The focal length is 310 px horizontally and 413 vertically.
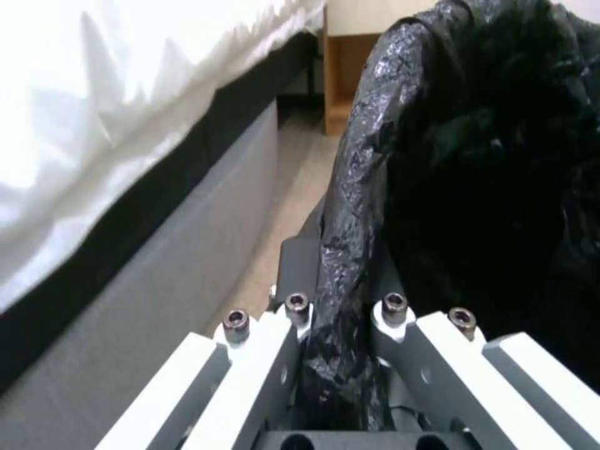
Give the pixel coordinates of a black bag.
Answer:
(475, 155)

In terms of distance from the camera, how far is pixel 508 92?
0.157 meters

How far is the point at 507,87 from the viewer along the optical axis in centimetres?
15.5

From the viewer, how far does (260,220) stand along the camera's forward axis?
2.458 feet

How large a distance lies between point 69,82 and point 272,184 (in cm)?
64.0

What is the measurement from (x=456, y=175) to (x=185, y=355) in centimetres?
16.9

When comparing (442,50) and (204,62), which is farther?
(204,62)

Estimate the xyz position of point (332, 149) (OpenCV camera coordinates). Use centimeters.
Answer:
(10.9, -21.1, 110.5)

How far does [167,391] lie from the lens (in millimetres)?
75

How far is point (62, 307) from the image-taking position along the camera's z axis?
0.306 meters

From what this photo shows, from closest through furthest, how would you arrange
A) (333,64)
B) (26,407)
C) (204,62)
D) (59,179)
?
(59,179), (26,407), (204,62), (333,64)

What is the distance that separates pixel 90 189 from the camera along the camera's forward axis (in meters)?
0.280

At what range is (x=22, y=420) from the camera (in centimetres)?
29.2

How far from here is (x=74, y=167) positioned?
0.823 ft

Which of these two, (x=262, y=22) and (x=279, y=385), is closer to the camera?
(x=279, y=385)

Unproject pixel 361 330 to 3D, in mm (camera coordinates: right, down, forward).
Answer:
(19, 24, 97)

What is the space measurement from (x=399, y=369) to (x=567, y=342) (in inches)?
6.89

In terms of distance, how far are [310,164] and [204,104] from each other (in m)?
0.597
